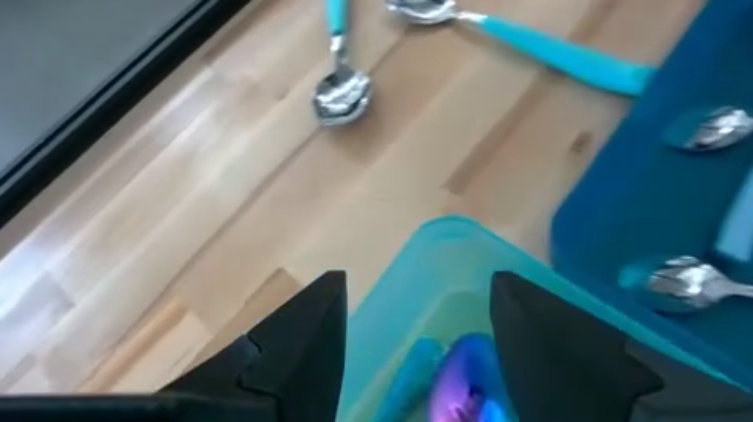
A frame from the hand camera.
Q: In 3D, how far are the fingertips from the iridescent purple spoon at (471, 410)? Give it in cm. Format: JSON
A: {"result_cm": 13.1}
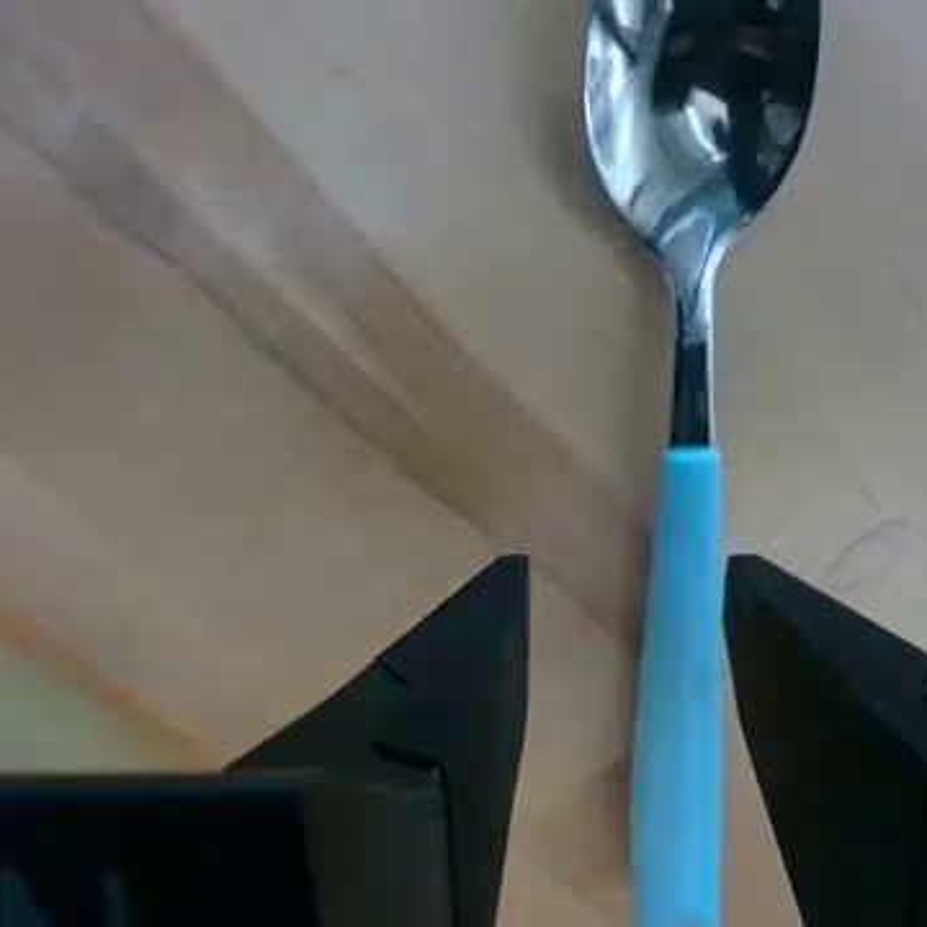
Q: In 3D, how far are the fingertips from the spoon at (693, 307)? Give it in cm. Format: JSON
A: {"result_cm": 4.2}
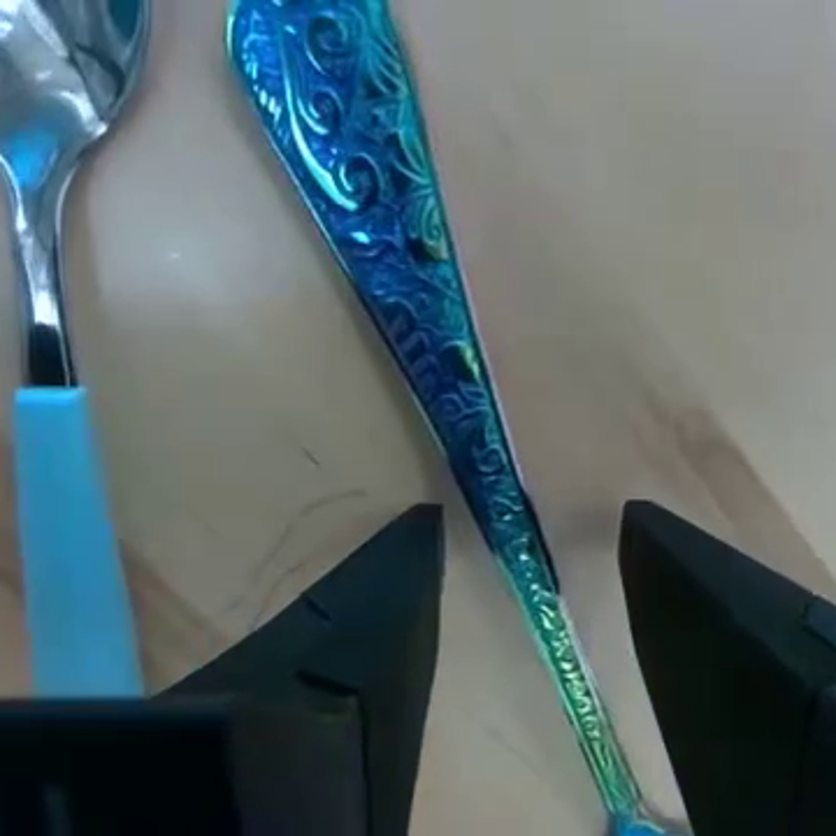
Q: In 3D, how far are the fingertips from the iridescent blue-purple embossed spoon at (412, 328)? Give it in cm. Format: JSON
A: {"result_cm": 4.0}
